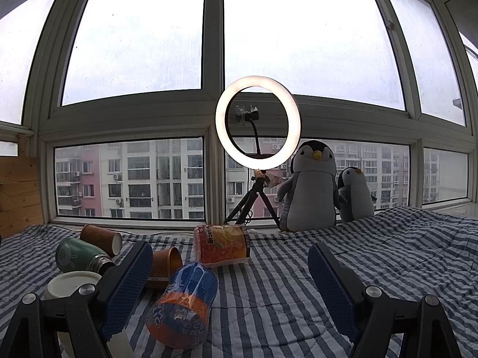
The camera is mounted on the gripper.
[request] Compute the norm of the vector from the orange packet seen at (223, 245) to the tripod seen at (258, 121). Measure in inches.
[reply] 16.4 inches
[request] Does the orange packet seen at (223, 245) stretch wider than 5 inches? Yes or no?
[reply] No
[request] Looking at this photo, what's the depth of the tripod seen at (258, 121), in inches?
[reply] 26.5 inches
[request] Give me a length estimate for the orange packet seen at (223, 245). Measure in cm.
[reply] 10.4 centimeters
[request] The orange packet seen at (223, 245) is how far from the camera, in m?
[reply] 0.401 meters
